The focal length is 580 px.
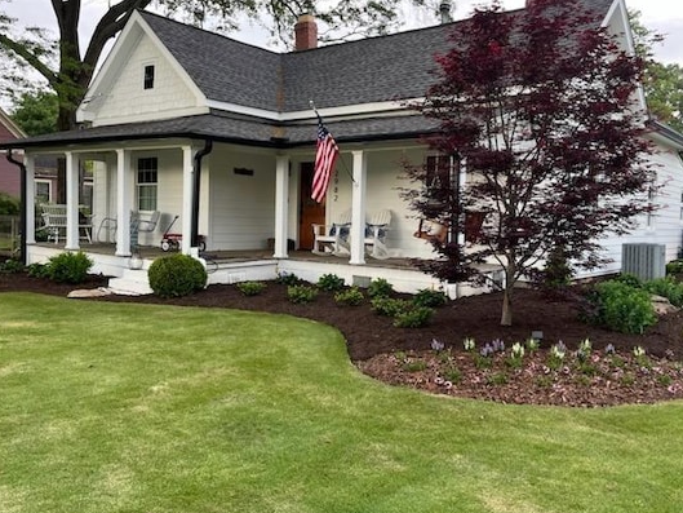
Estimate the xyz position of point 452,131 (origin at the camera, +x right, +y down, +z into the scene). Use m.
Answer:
(1.32, -1.49, 6.81)

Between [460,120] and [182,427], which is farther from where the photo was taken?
[460,120]

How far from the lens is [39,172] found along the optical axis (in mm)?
29411

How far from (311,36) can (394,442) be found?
15.5 metres

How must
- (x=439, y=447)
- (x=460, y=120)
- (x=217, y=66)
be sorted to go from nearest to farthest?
1. (x=439, y=447)
2. (x=460, y=120)
3. (x=217, y=66)

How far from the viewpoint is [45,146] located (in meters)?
13.7

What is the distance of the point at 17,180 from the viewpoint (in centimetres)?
2839

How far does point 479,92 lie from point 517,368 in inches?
123

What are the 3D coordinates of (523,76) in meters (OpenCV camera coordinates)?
(2.02, -2.00, 6.38)

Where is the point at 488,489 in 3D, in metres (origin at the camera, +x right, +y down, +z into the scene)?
(0.89, 1.41, 3.54)

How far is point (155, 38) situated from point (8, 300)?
22.5ft

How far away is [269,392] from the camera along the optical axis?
17.7 feet

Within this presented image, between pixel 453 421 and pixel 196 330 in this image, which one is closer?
pixel 453 421

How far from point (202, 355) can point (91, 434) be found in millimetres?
2381

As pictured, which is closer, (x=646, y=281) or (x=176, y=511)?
(x=176, y=511)

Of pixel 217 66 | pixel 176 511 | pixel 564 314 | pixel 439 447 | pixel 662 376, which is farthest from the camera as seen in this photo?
pixel 217 66

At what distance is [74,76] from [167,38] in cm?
868

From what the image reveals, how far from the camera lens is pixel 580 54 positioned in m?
6.28

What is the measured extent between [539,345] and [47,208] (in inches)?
498

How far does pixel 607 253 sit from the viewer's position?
40.2 ft

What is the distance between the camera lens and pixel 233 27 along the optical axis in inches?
909

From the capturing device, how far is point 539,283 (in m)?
6.93

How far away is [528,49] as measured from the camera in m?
6.38
